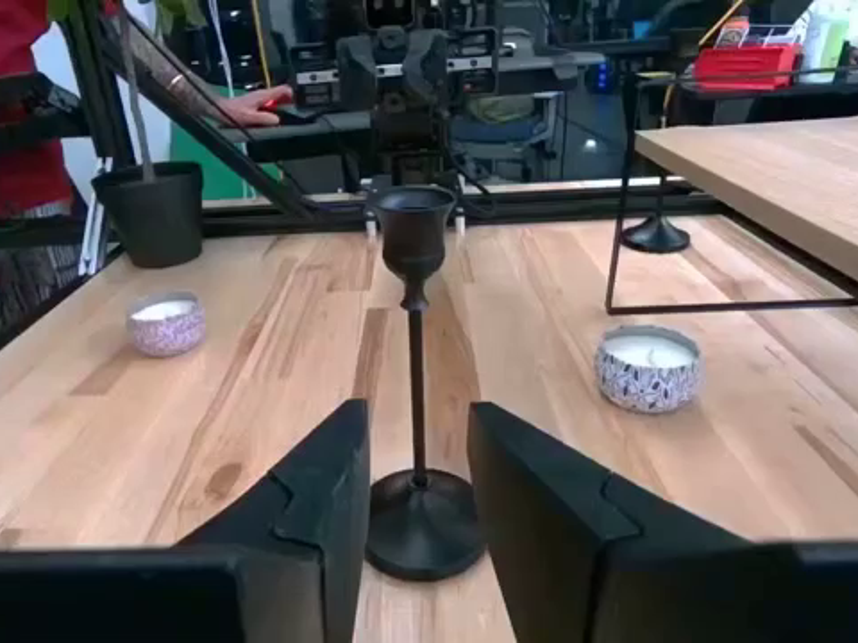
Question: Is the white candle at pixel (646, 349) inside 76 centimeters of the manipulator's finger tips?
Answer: yep

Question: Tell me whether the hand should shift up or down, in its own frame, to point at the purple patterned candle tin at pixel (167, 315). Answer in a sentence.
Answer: For pointing at the purple patterned candle tin at pixel (167, 315), the required vertical shift in the gripper's frame is down.

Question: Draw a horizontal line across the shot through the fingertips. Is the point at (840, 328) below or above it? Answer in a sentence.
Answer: In the shot, the point at (840, 328) is above the fingertips.

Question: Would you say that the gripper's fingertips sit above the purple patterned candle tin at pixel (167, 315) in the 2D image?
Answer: Nope.

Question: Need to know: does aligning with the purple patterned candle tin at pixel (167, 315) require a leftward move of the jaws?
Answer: yep

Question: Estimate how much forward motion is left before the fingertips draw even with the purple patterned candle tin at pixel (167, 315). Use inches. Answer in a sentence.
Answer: The remaining forward travel before the fingers are even with the purple patterned candle tin at pixel (167, 315) is 13.6 inches.

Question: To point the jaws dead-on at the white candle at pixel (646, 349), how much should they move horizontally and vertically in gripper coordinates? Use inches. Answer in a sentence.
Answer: Aligning the claw with the white candle at pixel (646, 349) in the gripper's own frame takes 6.4 inches to the right and 3.6 inches down.

